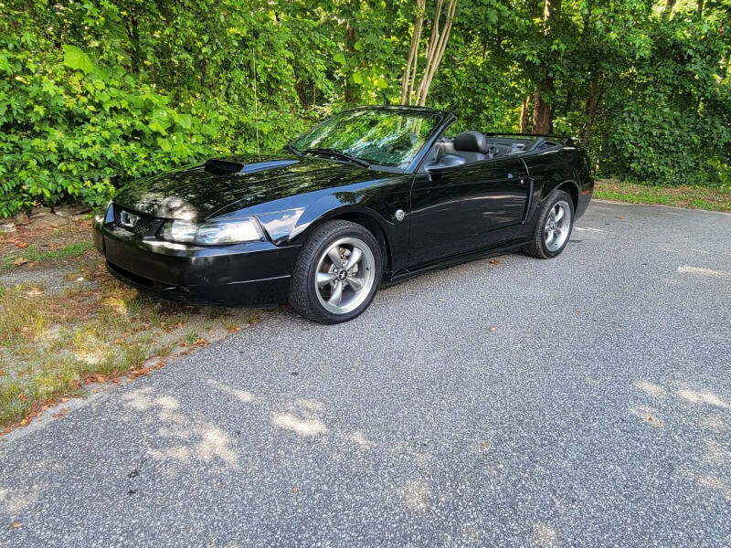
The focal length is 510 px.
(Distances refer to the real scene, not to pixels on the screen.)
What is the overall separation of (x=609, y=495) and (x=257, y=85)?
6.76m

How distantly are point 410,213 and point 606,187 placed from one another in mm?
8258

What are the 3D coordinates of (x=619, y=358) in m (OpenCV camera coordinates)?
(1.60, 0.53, 3.23)

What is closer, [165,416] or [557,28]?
[165,416]

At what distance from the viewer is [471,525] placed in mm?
1886

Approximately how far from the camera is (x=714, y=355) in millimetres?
3316

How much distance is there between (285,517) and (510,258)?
160 inches

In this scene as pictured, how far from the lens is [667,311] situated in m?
4.04

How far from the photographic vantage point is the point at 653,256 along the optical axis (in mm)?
5645

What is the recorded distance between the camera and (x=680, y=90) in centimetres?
1049

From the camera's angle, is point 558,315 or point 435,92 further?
point 435,92

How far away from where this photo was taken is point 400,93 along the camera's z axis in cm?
914

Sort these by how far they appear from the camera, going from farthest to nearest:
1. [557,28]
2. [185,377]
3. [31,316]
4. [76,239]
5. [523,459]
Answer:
1. [557,28]
2. [76,239]
3. [31,316]
4. [185,377]
5. [523,459]

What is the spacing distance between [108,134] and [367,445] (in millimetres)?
4619

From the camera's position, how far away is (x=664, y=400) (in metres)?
2.77

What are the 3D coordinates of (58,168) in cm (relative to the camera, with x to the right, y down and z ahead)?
(-314, -108, 525)

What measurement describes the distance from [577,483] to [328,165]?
270cm

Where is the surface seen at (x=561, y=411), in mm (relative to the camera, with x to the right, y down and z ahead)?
(1006, 706, 2637)

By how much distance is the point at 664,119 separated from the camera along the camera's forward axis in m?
10.5

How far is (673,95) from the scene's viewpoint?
1064cm

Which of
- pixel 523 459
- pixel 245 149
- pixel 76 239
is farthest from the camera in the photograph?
pixel 245 149

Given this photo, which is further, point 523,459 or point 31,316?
point 31,316

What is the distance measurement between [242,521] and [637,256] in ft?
17.1
